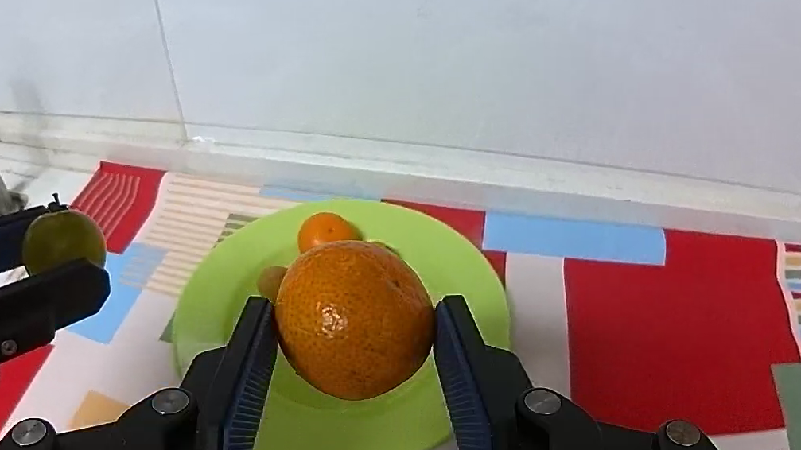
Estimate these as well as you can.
> What's the small orange fruit seen at (354, 310)'s width in centimeters? Tell me briefly.
Looks like 3.7 cm.
> How much is the distance from the small orange fruit seen at (354, 310) to the green plate seen at (318, 432) in centimeters? Tell me briefly.
Somewhere around 17.9 cm.
